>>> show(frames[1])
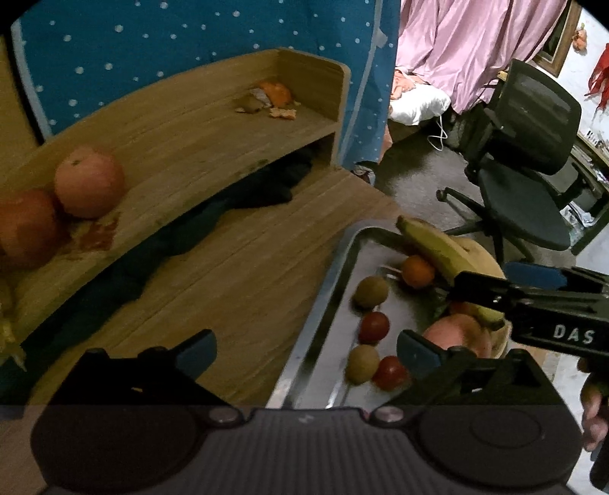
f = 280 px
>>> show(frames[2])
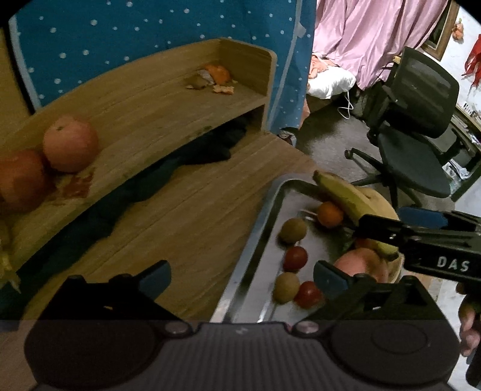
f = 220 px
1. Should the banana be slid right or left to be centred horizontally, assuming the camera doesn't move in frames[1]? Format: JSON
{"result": "left"}
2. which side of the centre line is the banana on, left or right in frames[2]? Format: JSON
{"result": "right"}
